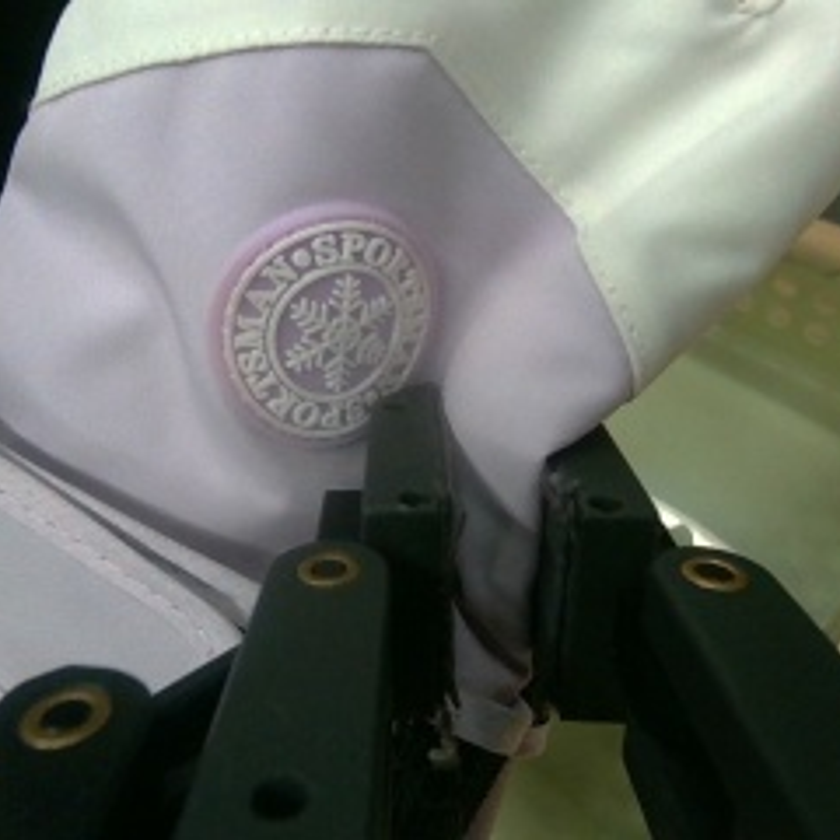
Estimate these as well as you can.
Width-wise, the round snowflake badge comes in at 2.5 centimeters.
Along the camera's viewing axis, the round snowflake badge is 9.4 centimeters out.
